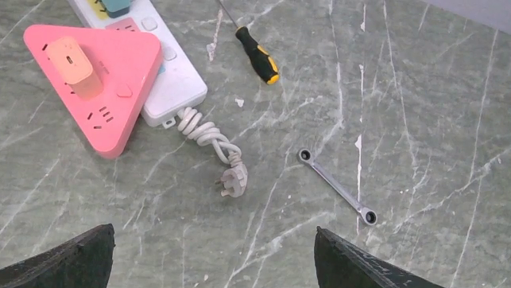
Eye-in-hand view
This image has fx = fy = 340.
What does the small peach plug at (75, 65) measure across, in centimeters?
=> 3 cm
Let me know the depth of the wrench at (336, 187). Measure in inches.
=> 18 in
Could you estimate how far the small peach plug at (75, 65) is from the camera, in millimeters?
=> 298 mm
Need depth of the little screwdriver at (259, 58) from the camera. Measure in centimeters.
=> 44 cm
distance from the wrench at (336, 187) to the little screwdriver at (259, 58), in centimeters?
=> 19 cm
